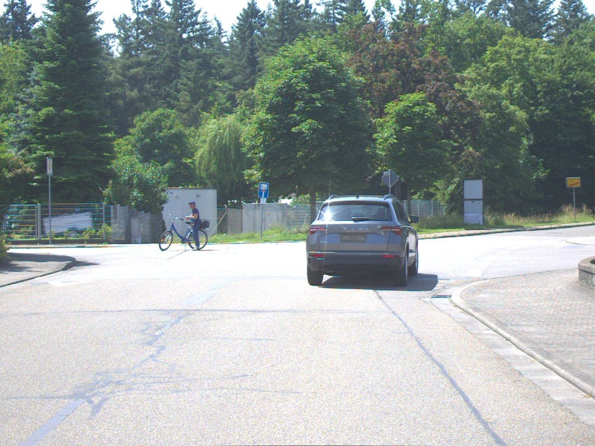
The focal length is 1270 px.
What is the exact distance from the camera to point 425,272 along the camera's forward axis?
2475 cm

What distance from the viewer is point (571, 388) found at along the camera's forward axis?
10552 mm

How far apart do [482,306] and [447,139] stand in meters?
48.1

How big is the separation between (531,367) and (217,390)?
3.27 meters

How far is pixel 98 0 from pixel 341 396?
49.4 meters

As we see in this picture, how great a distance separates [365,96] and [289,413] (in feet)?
172

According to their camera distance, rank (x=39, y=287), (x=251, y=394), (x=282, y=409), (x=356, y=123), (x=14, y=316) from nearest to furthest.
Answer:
(x=282, y=409)
(x=251, y=394)
(x=14, y=316)
(x=39, y=287)
(x=356, y=123)

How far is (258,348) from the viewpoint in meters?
13.2

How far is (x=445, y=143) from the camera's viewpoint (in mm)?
65358

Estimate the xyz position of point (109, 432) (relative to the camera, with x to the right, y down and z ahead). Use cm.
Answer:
(-124, 137, 841)

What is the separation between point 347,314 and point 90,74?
137ft

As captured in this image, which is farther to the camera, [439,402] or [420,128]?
[420,128]

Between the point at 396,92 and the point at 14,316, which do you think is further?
the point at 396,92

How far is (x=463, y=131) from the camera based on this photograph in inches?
2711

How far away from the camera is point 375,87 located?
231 feet

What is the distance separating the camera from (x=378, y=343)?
538 inches

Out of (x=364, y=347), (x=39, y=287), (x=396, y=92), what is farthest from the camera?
(x=396, y=92)

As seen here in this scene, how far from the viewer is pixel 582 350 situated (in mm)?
12807

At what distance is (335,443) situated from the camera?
8.20 m

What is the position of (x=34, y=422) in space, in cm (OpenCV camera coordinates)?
(-182, 137, 886)

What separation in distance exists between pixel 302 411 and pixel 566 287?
12.6 metres

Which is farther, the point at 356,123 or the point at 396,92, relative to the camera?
the point at 396,92

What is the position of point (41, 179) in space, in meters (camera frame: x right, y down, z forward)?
(-11.32, -1.90, 56.34)
